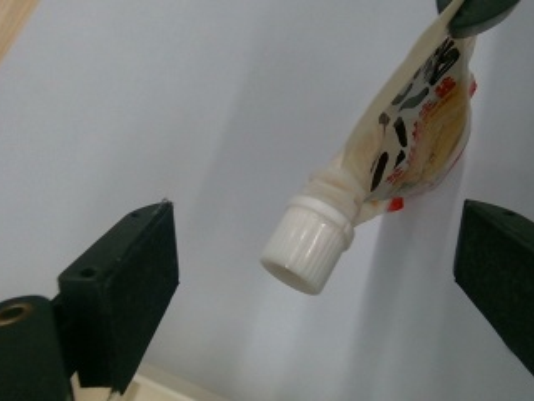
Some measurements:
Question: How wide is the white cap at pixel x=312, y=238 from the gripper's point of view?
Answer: 1.6 centimeters

